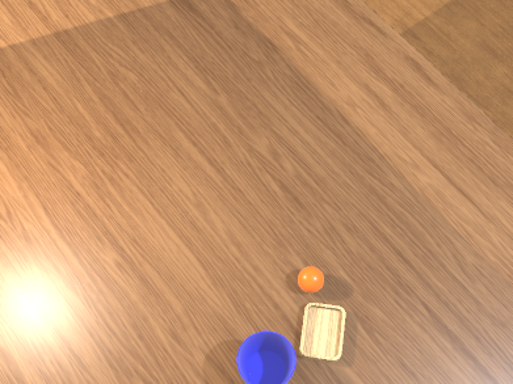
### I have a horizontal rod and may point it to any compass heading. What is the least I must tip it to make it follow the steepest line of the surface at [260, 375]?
0°

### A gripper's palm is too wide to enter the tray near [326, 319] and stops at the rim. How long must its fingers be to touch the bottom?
0.009 metres

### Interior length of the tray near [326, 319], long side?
0.074 metres

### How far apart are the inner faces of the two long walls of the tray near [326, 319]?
0.052 metres

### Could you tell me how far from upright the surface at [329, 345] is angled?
90°

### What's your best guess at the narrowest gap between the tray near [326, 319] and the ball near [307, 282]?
0.015 metres

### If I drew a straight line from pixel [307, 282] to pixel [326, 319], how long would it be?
0.063 metres

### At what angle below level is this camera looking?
62°

